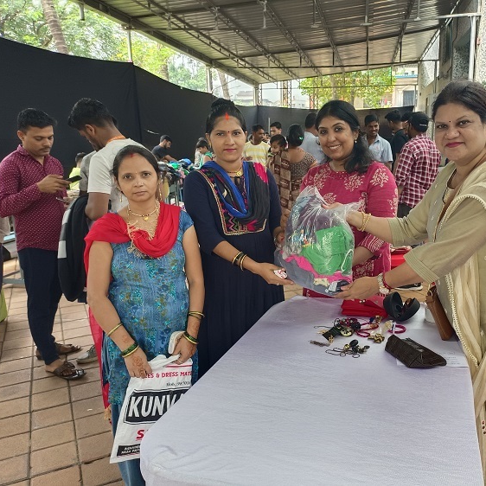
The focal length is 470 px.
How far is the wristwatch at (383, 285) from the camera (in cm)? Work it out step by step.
Endpoints: (378, 275), (386, 295)
Actual size ~ 7.6 cm
Size in the image = sqrt((386 - 378)**2 + (295 - 275)**2) = 22 px
Distance = focal length * actual size / size in the image = 470 * 7.6 / 22 = 162.4 cm
